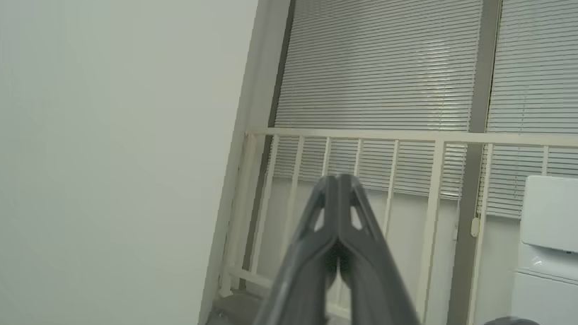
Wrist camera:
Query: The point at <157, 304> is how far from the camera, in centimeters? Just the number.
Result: 137.4
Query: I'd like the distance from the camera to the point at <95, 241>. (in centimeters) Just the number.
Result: 135.3
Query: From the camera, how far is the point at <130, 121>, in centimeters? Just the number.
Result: 142.1
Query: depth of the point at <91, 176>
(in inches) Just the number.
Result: 53.9
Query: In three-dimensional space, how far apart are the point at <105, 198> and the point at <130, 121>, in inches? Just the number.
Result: 11.8
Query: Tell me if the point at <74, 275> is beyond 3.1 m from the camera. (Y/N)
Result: N
